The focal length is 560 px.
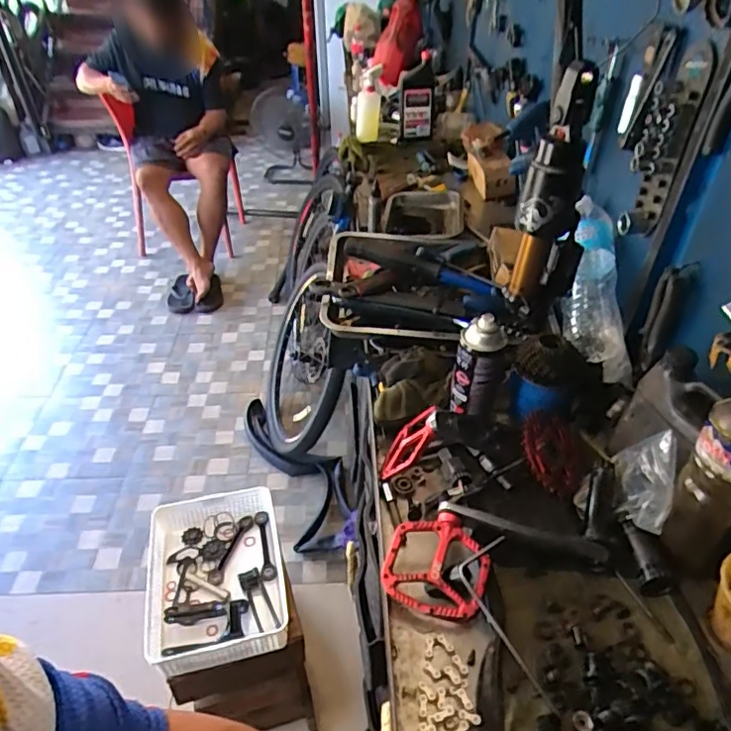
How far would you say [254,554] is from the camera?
117.7 centimetres

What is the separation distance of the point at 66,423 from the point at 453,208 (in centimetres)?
158.4

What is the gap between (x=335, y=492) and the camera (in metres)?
1.76

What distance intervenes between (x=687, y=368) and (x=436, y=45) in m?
2.40

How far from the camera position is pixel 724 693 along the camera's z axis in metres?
0.55

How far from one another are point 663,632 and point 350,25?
8.901ft

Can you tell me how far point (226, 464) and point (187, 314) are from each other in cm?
94.4

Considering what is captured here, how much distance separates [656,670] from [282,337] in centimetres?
171.2

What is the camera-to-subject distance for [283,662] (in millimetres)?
1071

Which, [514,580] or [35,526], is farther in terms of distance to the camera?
[35,526]

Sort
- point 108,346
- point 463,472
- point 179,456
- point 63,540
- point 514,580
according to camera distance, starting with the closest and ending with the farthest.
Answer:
1. point 514,580
2. point 463,472
3. point 63,540
4. point 179,456
5. point 108,346

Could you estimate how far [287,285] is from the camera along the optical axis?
2692 millimetres

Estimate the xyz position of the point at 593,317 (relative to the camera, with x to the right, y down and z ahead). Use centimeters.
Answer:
(36.1, -7.6, 88.7)

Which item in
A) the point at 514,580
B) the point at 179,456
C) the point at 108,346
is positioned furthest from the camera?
the point at 108,346

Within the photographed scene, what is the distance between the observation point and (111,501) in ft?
5.82

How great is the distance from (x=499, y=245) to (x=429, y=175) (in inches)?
23.87

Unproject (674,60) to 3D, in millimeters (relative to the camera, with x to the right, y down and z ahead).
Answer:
(415, -410, 755)

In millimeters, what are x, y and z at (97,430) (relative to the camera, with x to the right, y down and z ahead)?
(-961, 233, 2011)

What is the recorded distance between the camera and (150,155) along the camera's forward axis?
2.58m

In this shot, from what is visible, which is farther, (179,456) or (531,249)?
(179,456)

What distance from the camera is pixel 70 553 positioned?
1.64 meters

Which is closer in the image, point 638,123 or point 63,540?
point 638,123

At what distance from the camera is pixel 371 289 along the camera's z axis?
94.4 cm
